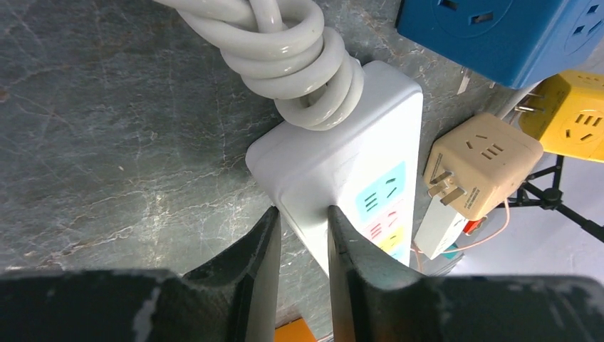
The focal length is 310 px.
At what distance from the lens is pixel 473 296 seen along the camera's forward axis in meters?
0.033

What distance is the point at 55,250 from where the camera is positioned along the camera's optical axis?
11.1 centimetres

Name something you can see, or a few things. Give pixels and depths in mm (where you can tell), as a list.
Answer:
- yellow cube [573,121]: 250 mm
- beige cube adapter [484,160]: 216 mm
- table [107,142]: 97 mm
- white power strip [349,149]: 123 mm
- coiled white cable [285,50]
- blue cube [470,28]: 109 mm

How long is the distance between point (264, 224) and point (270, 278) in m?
0.020

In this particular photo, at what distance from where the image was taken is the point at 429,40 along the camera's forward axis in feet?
0.407

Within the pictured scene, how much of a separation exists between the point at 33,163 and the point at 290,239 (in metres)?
0.145

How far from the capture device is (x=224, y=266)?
7.7 cm

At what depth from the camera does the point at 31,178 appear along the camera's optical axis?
0.091 m

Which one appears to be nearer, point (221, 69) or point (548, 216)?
point (221, 69)

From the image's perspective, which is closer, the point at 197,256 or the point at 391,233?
the point at 197,256

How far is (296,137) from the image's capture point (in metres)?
0.124

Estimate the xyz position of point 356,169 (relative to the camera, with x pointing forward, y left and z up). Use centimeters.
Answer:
(13.5, -2.2, 0.1)

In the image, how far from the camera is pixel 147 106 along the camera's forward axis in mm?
97

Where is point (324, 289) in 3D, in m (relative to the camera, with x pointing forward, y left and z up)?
(0.317, -0.018, -0.121)

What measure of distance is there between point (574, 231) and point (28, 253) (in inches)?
33.38

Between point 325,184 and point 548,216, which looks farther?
point 548,216

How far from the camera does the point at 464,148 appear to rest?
0.225m

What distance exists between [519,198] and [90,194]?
60.8cm
